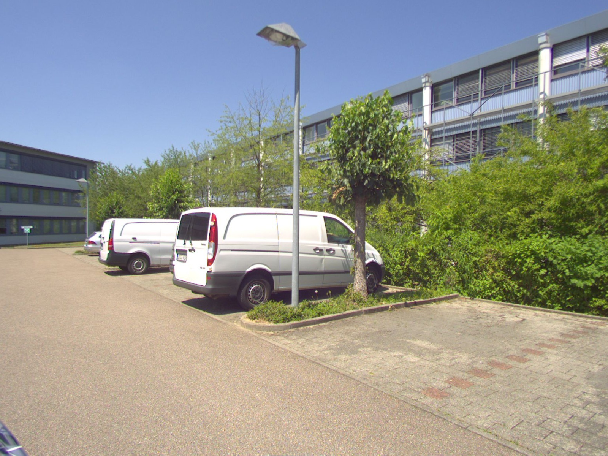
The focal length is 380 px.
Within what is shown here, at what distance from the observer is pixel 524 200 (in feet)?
27.9

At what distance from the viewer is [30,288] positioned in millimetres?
9685

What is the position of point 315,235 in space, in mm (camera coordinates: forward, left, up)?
(7851, -238, -141)

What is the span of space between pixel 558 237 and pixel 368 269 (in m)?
3.62

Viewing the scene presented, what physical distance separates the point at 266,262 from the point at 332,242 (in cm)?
170

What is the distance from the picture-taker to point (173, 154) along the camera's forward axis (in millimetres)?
34405

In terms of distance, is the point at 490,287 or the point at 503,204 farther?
the point at 503,204

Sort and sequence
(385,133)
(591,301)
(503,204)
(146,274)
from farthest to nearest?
(146,274) > (503,204) > (591,301) > (385,133)

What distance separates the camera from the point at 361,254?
7.07 m

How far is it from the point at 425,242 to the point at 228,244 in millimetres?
5220

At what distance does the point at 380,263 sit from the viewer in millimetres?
9063

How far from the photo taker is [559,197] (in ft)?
24.6

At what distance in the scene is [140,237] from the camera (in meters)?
12.6

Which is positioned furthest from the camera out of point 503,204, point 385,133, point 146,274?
point 146,274

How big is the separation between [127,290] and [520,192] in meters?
9.77

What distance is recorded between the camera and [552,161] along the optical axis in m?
7.75

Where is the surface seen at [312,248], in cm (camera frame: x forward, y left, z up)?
(772, -18, -41)

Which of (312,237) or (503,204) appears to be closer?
(312,237)

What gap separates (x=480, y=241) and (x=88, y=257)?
71.8 ft

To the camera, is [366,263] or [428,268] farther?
[428,268]

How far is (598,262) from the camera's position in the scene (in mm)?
6719

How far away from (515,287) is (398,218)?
754 cm

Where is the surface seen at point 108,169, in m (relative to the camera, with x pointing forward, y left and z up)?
(37.75, 20.02, 5.81)
